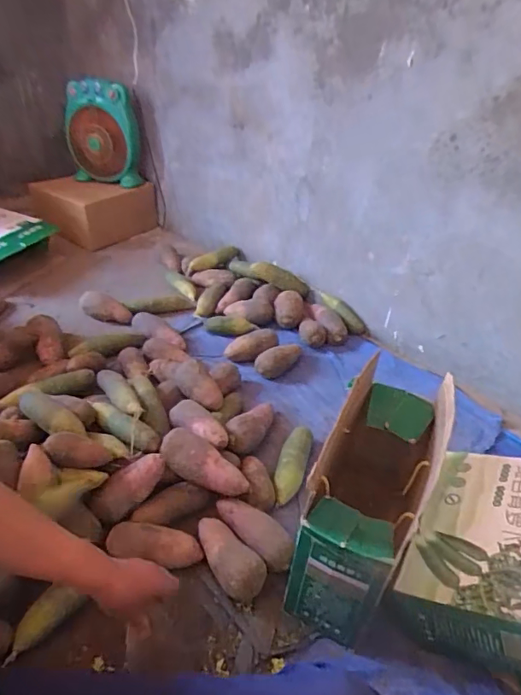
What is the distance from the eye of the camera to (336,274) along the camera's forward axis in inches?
56.58

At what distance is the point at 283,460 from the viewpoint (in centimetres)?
102.5

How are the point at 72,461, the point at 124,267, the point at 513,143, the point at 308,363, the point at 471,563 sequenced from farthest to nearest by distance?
the point at 124,267
the point at 308,363
the point at 513,143
the point at 72,461
the point at 471,563

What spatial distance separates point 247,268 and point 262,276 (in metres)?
0.054

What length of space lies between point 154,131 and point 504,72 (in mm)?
964

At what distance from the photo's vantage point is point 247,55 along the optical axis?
124.3 cm

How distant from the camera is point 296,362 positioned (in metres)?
1.331

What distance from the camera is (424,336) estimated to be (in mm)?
1338

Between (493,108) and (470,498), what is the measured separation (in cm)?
79.2

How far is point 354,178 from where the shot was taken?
1.305 metres

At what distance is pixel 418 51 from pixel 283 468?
0.929m

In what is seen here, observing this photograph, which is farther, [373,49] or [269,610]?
[373,49]

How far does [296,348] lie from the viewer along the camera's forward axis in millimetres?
1287

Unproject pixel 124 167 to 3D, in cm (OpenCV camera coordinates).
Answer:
(-44.4, -58.6, 157.6)

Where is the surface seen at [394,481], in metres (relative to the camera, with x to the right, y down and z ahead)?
(0.281, 0.282, 1.014)

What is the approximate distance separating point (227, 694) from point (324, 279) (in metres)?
1.213

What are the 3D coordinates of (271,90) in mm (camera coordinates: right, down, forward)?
(28, -683, 1281)

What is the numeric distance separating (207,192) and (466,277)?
834 millimetres

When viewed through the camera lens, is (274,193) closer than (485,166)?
No

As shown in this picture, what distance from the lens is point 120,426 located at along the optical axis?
95.9cm

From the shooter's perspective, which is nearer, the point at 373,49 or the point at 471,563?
the point at 471,563

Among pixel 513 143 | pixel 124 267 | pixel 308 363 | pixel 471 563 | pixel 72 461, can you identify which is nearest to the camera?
pixel 471 563

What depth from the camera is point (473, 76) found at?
98.9cm
